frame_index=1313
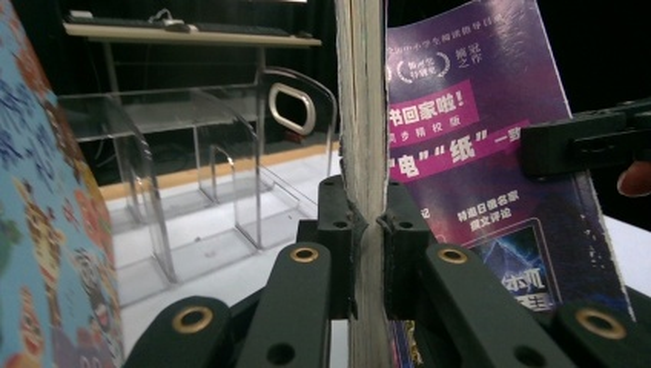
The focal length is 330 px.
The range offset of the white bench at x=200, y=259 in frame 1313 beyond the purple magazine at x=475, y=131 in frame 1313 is 122 mm.
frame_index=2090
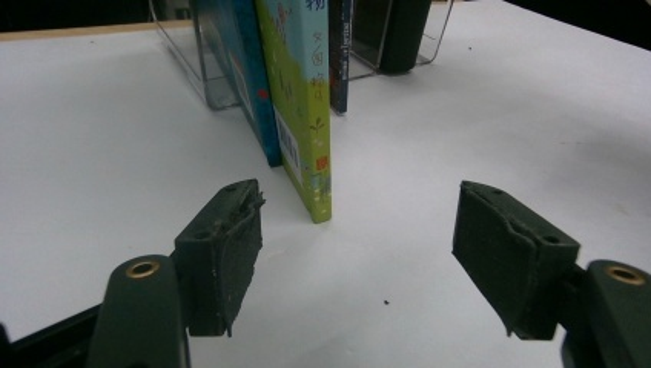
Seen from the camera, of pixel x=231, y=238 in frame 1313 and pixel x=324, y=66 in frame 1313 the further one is pixel x=324, y=66 in frame 1313.
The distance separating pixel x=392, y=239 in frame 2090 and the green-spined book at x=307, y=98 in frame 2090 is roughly 91 mm.
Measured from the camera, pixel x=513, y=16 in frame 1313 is 175 mm away.
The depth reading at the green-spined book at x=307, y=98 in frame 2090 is 120 mm.
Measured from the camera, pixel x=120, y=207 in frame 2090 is 172 mm away.
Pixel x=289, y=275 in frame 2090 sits 154 mm from the camera.
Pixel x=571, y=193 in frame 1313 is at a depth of 159 mm.
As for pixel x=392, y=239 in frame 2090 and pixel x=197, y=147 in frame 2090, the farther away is pixel x=197, y=147 in frame 2090.
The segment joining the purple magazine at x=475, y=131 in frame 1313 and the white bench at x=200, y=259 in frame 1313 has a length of 246 mm.
